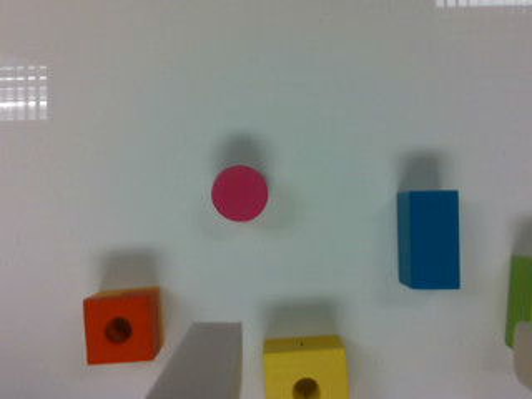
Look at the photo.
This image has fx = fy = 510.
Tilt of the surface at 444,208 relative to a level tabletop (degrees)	1
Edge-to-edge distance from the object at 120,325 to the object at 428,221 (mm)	153
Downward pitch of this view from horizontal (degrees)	89
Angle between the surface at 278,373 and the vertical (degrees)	87
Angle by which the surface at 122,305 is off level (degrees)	3
